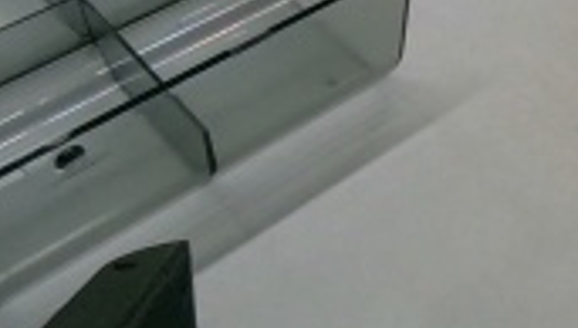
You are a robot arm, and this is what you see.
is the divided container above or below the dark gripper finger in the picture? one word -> above
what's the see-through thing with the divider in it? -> it looks like a clear tray or organizer split into compartments.
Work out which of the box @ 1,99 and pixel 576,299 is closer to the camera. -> pixel 576,299
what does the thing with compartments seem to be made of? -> clear plastic, probably acrylic
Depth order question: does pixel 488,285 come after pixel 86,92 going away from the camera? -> no
